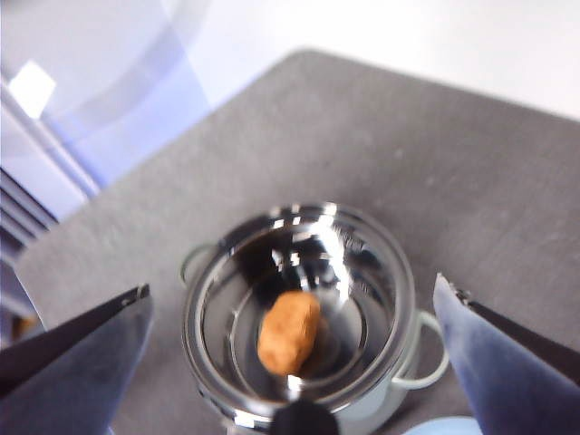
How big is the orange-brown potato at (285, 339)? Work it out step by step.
Physical size: about 8.8 cm
Endpoints: (277, 374), (298, 291)
Size in pixels = sqrt((298 - 277)^2 + (374 - 291)^2) = 86 px
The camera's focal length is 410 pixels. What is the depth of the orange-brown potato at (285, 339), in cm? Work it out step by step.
Depth = focal length * physical size / size in pixels = 410 * 8.8 / 86 = 42.0 cm
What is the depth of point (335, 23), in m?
0.88
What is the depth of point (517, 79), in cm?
67.1
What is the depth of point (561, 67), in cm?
60.6
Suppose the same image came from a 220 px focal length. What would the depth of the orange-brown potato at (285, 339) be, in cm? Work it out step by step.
Depth = focal length * physical size / size in pixels = 220 * 8.8 / 86 = 22.5 cm
